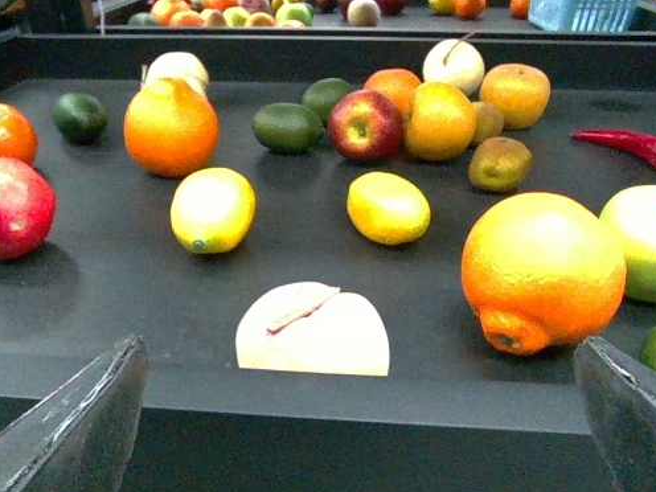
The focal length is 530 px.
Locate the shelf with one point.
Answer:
(287, 49)

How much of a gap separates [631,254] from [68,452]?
0.365 metres

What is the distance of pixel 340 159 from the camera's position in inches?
23.91

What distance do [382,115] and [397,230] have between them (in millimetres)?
189

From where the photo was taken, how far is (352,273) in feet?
1.363

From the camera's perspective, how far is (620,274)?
0.984 ft

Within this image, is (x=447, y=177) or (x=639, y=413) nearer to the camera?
(x=639, y=413)

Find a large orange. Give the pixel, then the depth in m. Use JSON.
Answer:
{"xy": [542, 269], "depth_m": 0.287}

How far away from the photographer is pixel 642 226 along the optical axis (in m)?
0.351

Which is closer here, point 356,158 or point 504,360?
point 504,360

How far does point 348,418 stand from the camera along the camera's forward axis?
196 mm

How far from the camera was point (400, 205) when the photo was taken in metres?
0.437

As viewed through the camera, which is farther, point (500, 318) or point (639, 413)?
point (500, 318)

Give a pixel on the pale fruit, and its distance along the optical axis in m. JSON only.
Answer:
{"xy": [314, 328], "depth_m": 0.296}

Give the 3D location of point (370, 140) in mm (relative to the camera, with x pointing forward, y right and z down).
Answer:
(575, 47, -115)

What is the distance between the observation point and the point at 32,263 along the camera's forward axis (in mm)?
418

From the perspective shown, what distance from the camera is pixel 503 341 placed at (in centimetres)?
31.0

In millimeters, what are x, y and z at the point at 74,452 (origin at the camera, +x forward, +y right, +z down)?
(74, -36, 30)

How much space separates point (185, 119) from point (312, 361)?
348mm

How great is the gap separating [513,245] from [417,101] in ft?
1.085
